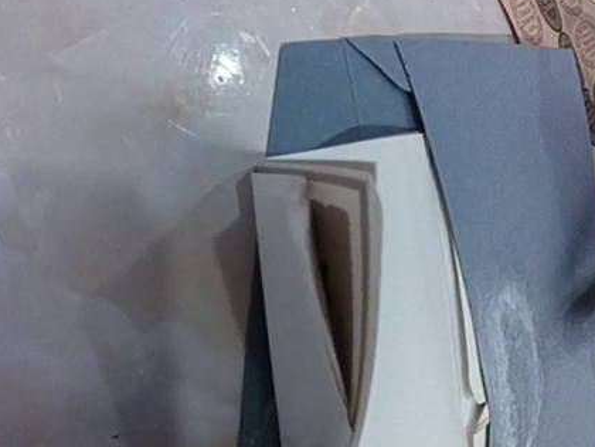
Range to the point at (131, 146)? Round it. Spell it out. nine centimetres
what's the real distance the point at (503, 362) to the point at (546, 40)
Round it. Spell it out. thirteen centimetres
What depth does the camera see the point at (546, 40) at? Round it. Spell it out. eighteen centimetres
